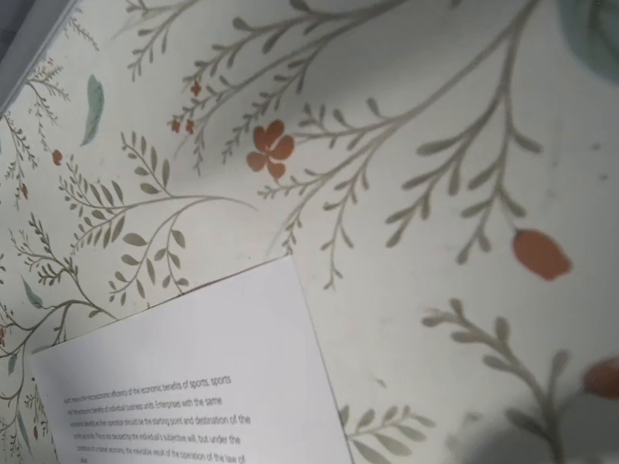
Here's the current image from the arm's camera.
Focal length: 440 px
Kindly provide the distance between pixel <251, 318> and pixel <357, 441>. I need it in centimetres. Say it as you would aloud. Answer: four centimetres
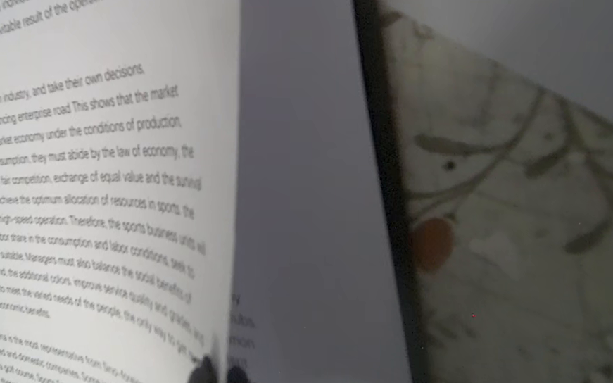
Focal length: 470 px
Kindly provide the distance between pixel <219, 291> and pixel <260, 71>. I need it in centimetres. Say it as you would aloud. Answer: five centimetres
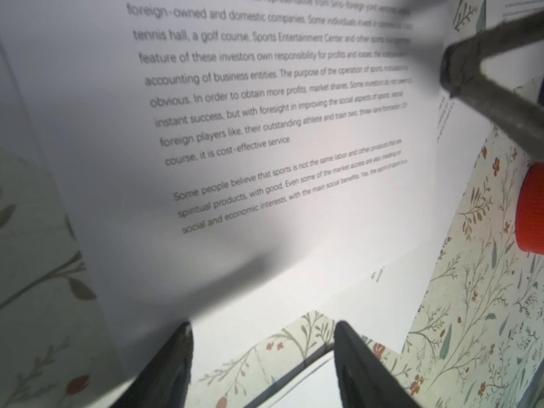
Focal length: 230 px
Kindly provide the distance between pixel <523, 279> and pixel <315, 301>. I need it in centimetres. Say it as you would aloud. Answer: thirty-six centimetres
